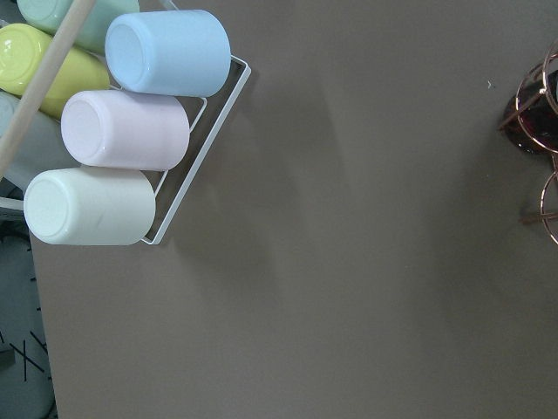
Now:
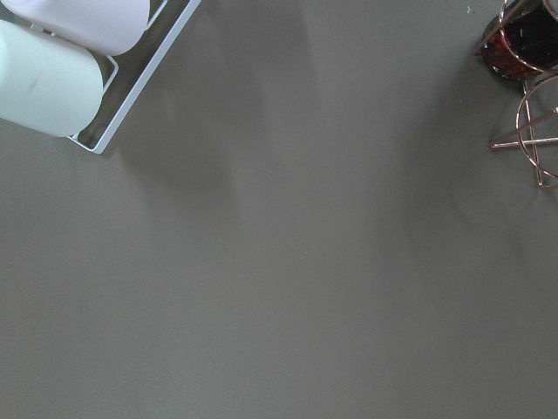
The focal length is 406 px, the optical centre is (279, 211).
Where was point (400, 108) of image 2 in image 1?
[427, 187]
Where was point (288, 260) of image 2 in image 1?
[329, 336]
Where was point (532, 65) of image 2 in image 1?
[552, 149]
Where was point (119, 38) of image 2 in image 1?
[166, 162]
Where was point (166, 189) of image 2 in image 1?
[216, 273]
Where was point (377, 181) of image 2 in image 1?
[409, 258]
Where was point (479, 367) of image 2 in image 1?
out of view
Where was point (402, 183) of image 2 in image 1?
[434, 260]
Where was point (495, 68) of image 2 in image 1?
[519, 144]
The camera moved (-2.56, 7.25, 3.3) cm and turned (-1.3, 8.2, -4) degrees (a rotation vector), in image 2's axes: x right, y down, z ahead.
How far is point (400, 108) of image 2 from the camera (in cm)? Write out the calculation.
In image 1: (427, 187)
Lens distortion: small
Corrected for the turn = (427, 187) rotated by (1.3, -8.2, 4) degrees = (366, 187)
Parallax in y = 187 - 108 = 79 px
Pixels from centre = 187 - 211 = -24 px
Depth = (focal length * move down - pixels from centre * move ahead) / parallax = (406 * 7.25 - (-24) * 3.3) / 79 = (2943.5 - (-79.2)) / 79 = 3022.7 / 79 = 38.3 cm
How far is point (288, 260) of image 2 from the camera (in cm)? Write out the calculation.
In image 1: (329, 336)
Lens distortion: small
Corrected for the turn = (329, 336) rotated by (1.3, -8.2, 4) degrees = (262, 326)
Parallax in y = 326 - 260 = 66 px
Pixels from centre = 326 - 211 = 115 px
Depth = (focal length * move down - pixels from centre * move ahead) / parallax = (406 * 7.25 - 115 * 3.3) / 66 = (2943.5 - 379.5) / 66 = 2564 / 66 = 38.8 cm
